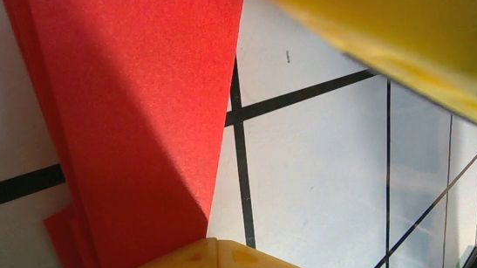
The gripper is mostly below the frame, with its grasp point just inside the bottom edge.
Are my fingertips within 4 centimetres of the folded red paper at 132,95?
No

